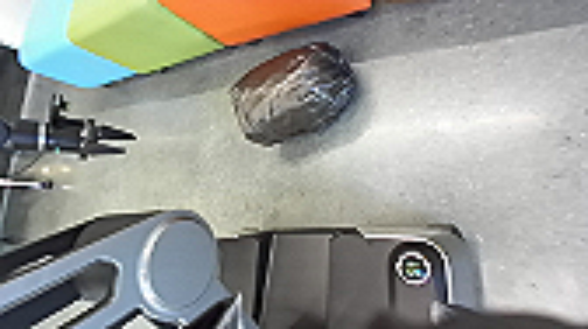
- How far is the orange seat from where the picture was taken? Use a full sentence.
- From the look of it, the orange seat is 984mm from the camera.
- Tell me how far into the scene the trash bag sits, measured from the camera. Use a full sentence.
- The range from the camera to the trash bag is 851mm.
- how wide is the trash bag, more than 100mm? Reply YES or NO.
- YES.
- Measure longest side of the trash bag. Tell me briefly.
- In real life, the trash bag is about 348mm long.
